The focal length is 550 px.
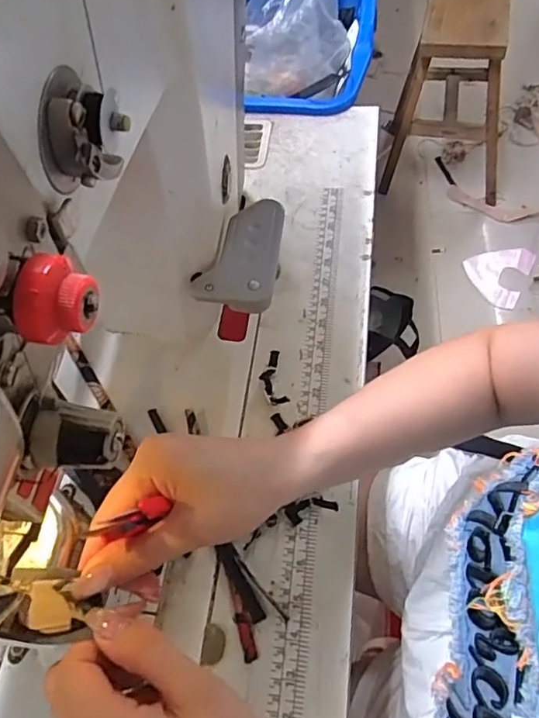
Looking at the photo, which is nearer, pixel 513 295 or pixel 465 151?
pixel 513 295

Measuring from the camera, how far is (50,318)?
13.4cm

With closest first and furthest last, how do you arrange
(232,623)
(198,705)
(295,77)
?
(198,705) → (232,623) → (295,77)

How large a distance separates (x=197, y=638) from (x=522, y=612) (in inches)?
9.77

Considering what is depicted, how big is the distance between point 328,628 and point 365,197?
442 mm

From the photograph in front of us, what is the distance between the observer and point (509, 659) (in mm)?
284

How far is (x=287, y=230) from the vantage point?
60.7 centimetres

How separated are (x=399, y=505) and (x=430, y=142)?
141.0 centimetres

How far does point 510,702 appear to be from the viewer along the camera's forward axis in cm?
27.0

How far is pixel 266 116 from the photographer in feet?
2.29

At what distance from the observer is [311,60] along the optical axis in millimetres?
748

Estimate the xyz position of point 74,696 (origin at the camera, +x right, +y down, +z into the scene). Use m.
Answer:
(-0.085, 0.147, 0.251)

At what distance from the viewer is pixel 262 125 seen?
2.266 feet

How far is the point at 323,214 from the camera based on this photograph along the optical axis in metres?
0.61

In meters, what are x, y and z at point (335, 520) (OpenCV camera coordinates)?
(0.055, 0.133, 0.458)

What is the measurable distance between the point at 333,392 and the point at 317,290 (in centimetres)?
11.7

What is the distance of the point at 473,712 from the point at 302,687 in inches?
6.06

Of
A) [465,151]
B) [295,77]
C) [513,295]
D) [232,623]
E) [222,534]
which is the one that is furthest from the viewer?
[465,151]

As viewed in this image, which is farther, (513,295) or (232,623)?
(513,295)

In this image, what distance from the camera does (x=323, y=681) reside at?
408 mm

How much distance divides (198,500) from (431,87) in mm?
1678

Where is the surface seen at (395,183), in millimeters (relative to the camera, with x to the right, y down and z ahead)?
(378, -530, 1611)

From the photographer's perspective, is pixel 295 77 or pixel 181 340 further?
pixel 295 77
